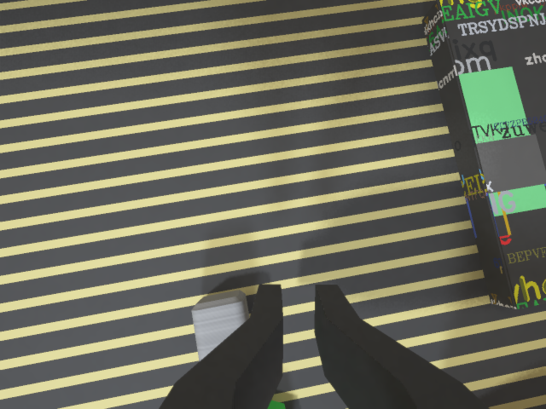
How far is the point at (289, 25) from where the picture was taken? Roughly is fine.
208 millimeters

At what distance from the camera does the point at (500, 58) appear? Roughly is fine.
191 millimeters

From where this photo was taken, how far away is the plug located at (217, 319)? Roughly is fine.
155 millimeters

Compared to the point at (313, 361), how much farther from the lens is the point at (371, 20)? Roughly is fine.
28 millimeters

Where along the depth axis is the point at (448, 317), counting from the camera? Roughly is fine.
190 millimeters

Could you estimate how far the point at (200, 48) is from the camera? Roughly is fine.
203 millimeters

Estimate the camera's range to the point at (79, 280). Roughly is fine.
183 millimeters

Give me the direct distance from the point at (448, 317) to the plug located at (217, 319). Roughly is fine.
131 millimeters

